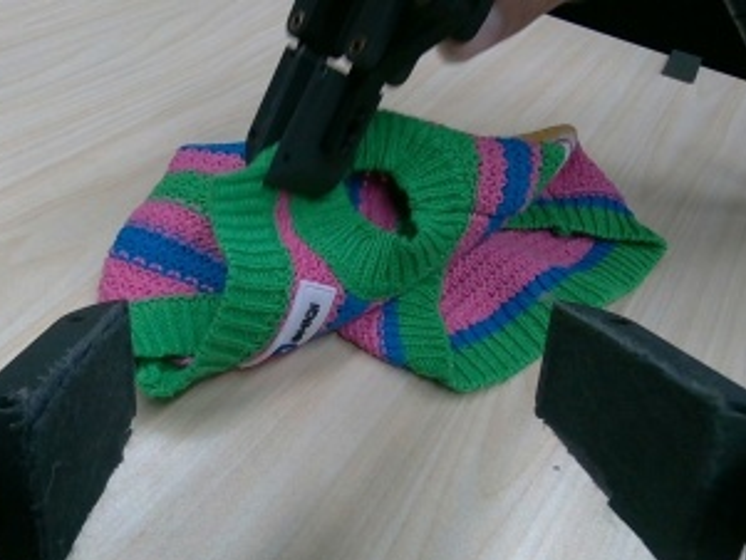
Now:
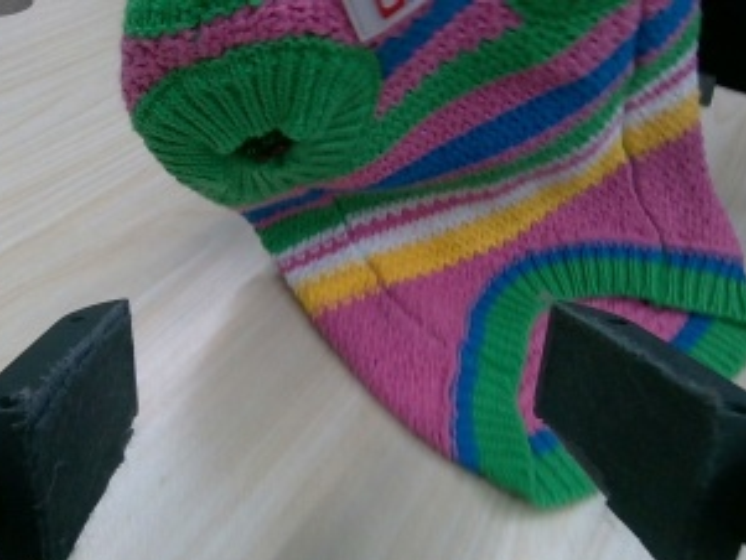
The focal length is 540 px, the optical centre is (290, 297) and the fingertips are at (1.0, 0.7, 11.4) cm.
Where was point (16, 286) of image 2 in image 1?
[44, 203]
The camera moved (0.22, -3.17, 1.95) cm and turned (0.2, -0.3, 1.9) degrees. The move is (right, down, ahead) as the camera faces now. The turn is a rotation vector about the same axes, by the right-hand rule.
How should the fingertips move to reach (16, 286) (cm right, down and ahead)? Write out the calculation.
Match in image 1: (44, 203)
Lens distortion: small
Corrected for the turn = (44, 203) rotated by (-0.2, 0.3, -1.9) degrees = (45, 213)
Shift in y = 213 − 286 = -73 px
Pixels from centre = 213 − 297 = -84 px
Depth = (focal length × move down − pixels from centre × move ahead) / shift = (540 × (-3.17) − (-84) × 1.95) / (-73) = (-1711.8 − (-163.8)) / (-73) = -1548 / (-73) = 21.2 cm
Right of the camera = (x − centre x) × depth / focal length = (16 − 290) × 21.2 / 540 = -10.8 cm
Down from the camera = (y − centre y) × depth / focal length = (286 − 297) × 21.2 / 540 = -0.4 cm
Offset = (right, down, depth) − fingertips = (-10.8, -0.4, 21.2) − (1.0, 0.7, 11.4) = (-11.8, -1.1, 9.8) cm
Between the fingers? no
